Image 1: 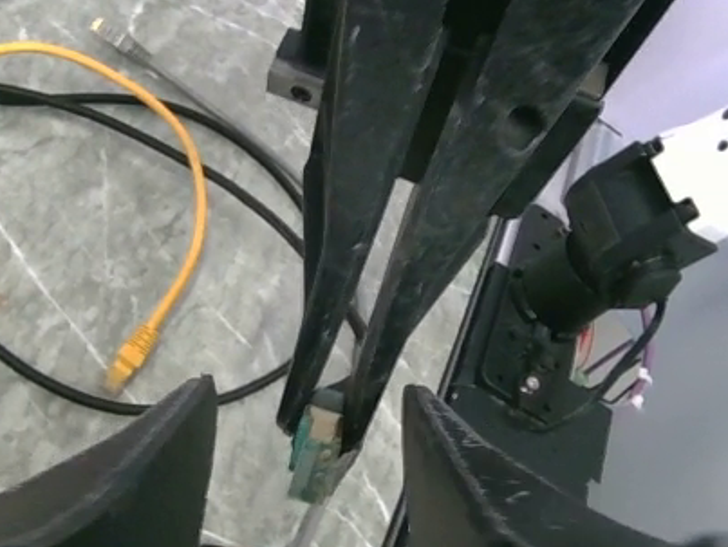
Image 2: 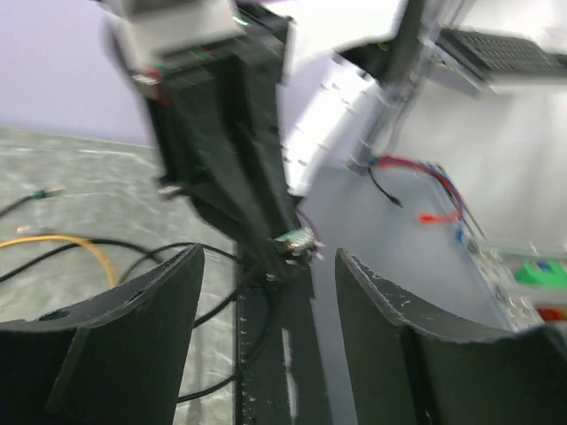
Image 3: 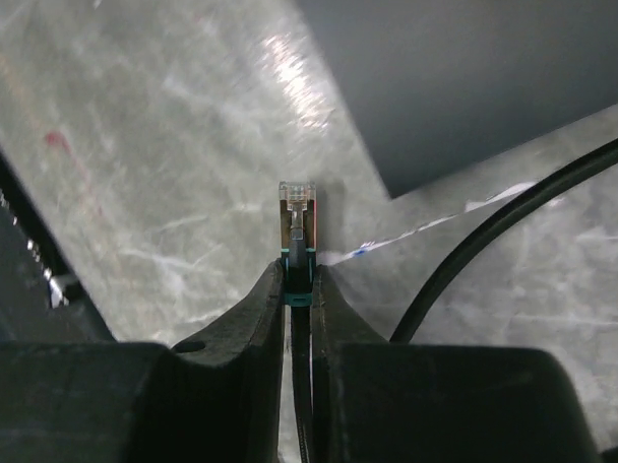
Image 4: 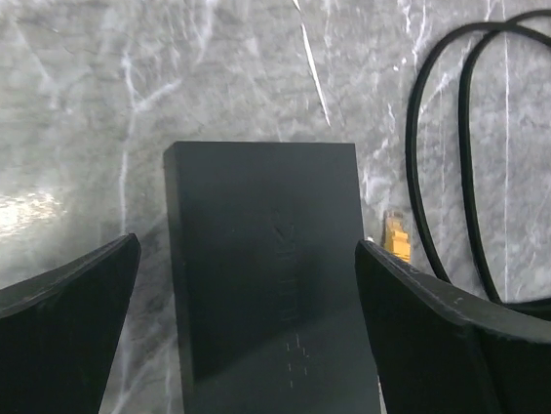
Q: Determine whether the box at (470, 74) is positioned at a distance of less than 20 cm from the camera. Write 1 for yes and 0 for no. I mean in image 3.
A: 1
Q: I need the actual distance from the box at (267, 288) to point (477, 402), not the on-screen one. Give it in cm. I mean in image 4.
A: 11.6 cm
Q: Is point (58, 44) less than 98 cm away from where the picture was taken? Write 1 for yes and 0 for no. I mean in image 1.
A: 1
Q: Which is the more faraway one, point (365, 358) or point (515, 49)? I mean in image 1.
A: point (365, 358)
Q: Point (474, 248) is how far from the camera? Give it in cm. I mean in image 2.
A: 74.9 cm
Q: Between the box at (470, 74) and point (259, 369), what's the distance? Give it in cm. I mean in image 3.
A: 10.5 cm
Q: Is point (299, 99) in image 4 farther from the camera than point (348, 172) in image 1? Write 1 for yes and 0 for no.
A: 1
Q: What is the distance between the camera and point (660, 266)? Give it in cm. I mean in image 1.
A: 44.1 cm
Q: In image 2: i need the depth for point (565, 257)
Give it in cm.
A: 78.5 cm
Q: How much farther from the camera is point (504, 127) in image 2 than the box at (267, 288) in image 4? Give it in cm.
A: 78.3 cm
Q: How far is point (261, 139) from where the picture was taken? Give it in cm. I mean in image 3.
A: 14.3 cm
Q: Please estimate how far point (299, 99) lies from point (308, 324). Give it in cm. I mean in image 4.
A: 12.6 cm
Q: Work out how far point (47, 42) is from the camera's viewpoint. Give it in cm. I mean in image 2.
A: 61.3 cm
